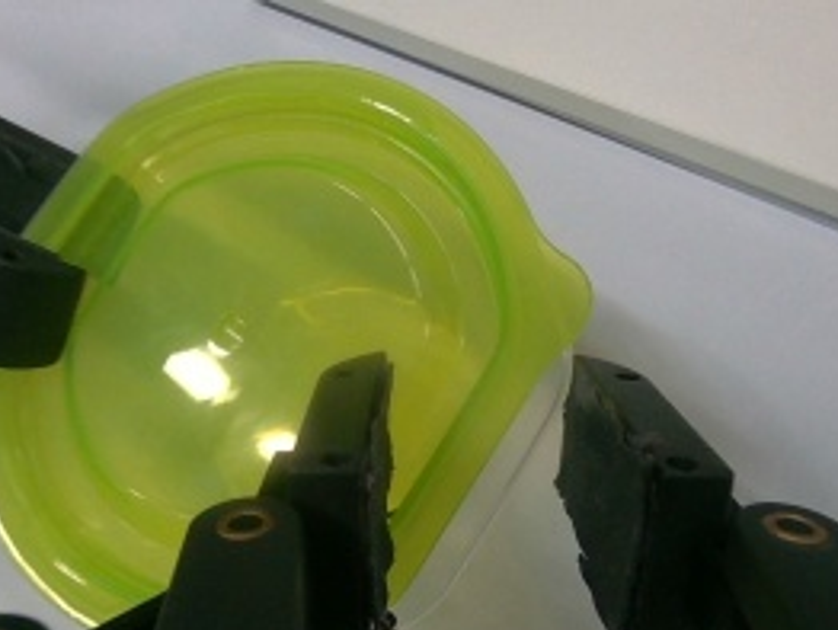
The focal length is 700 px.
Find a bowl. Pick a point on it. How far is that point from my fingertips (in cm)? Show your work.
Where the fingertips would meet: at (463, 423), depth ≈ 11.2 cm
Bowl: at (260, 289), depth ≈ 13.0 cm
Forward = object depth − fingertip depth = 13.0 − 11.2 = 1.8 cm
Right of the fingertips ≈ -3.6 cm
Down from the fingertips ≈ -2.4 cm
Distance = √(forward² + right² + down²) = √(1.8² + (-3.6)² + (-2.4)²) = 4.7 cm
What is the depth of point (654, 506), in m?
0.072
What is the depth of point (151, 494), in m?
0.123
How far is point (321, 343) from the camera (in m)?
0.129
